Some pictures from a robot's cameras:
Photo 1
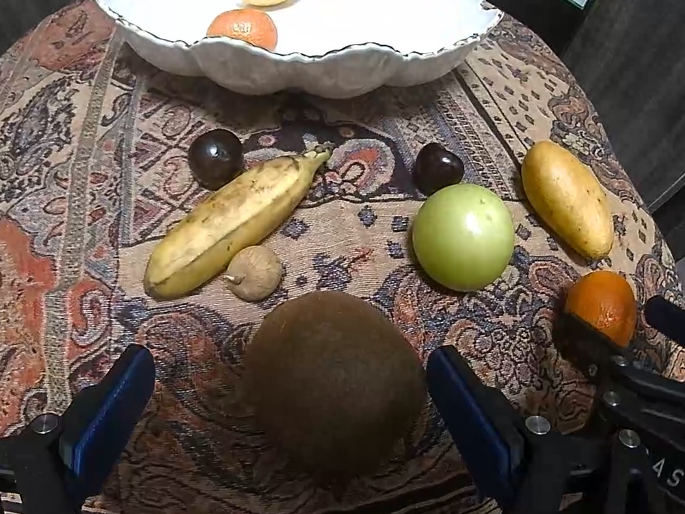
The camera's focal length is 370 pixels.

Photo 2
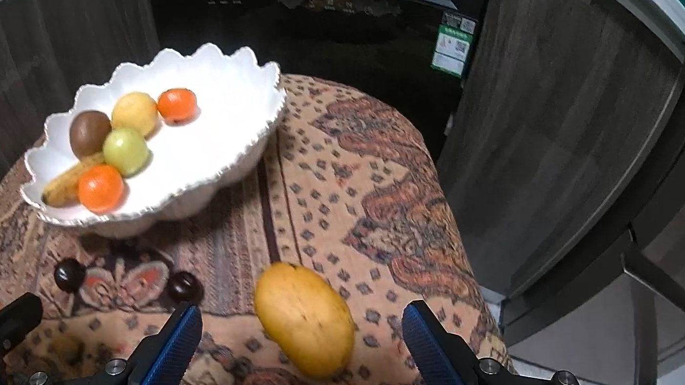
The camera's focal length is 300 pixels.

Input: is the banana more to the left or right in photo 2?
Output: left
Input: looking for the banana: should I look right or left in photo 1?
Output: left
